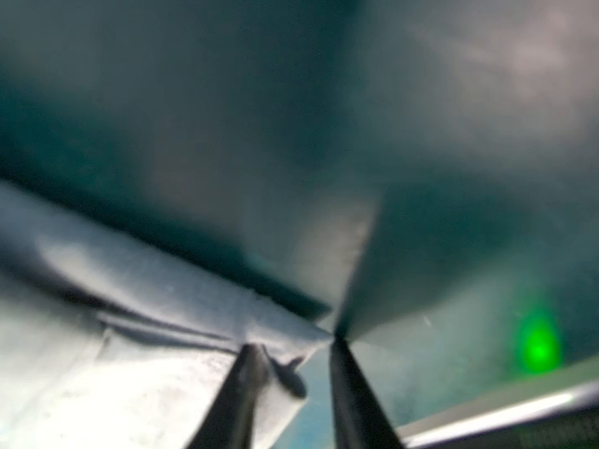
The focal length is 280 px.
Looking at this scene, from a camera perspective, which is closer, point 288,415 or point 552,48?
point 552,48

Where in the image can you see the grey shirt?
(63, 356)

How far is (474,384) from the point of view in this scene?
98 mm

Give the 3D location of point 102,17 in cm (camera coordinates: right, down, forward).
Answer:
(-3.2, -3.2, 4.2)

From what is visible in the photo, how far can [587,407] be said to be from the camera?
9.6cm

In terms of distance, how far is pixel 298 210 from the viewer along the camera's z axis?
0.061 meters

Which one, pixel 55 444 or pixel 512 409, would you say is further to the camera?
pixel 55 444

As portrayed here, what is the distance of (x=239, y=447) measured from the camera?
0.071 metres

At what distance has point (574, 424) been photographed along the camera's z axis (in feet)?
0.318

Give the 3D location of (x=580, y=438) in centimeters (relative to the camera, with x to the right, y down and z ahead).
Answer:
(8.8, 6.2, 9.5)

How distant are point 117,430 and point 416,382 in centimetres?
14.7

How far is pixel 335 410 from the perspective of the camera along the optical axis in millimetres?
93

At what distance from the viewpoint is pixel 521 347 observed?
82 mm

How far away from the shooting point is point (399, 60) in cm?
4.1

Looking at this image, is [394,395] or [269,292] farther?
[394,395]

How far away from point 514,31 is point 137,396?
6.26 inches

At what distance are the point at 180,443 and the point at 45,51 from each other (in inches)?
6.42

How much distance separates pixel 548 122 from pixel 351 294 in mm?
52
